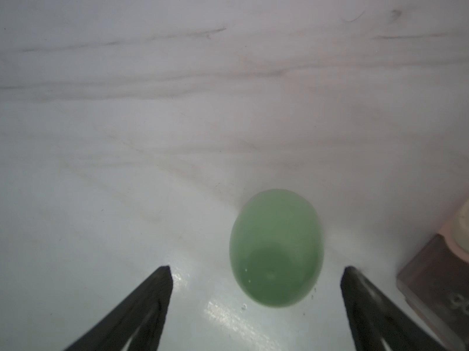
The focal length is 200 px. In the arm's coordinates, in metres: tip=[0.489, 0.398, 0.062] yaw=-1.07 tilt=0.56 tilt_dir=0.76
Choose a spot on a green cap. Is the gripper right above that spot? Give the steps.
Green cap: pixel (276, 242)
Spot straight below the gripper: (256, 280)
Error right in the image ≈ 0.010 m
Error up in the image ≈ 0.018 m
Image right, in the arm's axes = (cos(yaw), sin(yaw)) = (cos(-1.07), sin(-1.07)) = (0.480, -0.877)
Image up, in the arm's axes = (-sin(yaw), cos(yaw)) = (0.877, 0.480)
Move = error right × image right + error up × image up = 0.010 × (0.480, -0.877) + 0.018 × (0.877, 0.480) = (0.021, 0.000) m
Target = tip + move = (0.489, 0.398) + (0.021, 0.000) = (0.510, 0.398) m
Length of the move = √(0.021² + 0.000²) = 0.021 m
Lined up (within 0.02 m)? 0.021 ≥ 0.02, so no
